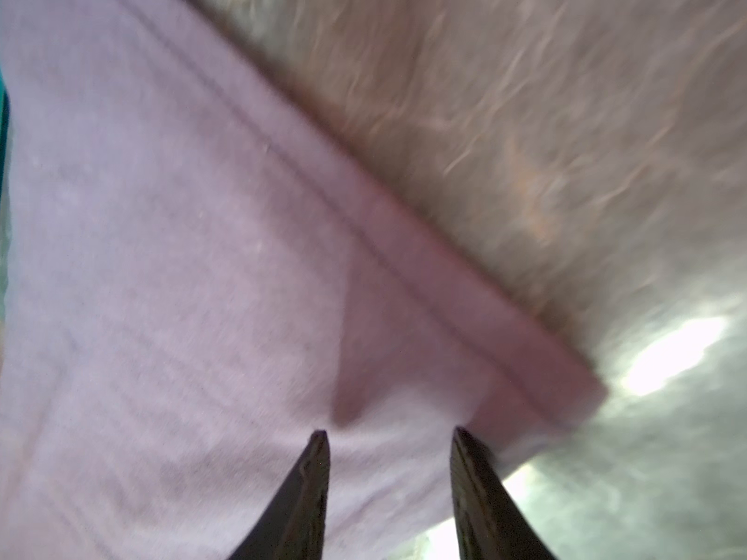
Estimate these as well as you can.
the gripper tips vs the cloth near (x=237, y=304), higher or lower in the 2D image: Lower.
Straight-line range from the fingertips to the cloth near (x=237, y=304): 7cm.
